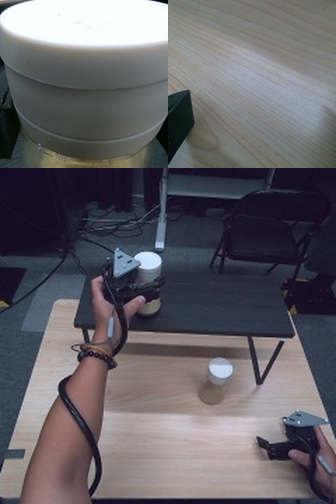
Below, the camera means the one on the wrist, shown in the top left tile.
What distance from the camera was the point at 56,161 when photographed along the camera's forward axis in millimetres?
74

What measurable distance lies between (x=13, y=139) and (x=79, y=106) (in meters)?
0.043

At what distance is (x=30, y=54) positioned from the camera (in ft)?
0.177

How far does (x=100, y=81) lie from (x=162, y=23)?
3.0 cm

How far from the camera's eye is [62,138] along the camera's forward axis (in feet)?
0.219

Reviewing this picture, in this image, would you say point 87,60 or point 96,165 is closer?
point 87,60

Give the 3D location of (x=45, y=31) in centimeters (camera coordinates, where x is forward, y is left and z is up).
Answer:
(5.7, 1.1, 1.5)

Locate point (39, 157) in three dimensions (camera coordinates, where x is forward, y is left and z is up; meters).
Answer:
(0.077, 0.017, -0.028)

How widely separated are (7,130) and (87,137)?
3.5cm

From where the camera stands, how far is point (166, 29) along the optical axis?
2.45 inches

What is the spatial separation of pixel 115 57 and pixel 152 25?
0.072ft

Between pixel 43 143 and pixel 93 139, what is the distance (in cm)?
1.9

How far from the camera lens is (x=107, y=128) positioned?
6.3 centimetres

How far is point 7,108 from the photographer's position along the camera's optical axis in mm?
78

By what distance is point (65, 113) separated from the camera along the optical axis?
0.061 m

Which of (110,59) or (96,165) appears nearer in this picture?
(110,59)

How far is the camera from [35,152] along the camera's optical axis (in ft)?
0.253

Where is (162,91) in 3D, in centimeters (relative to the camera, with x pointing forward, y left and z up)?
(6.3, -2.4, -0.2)

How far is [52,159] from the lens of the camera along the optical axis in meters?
0.074
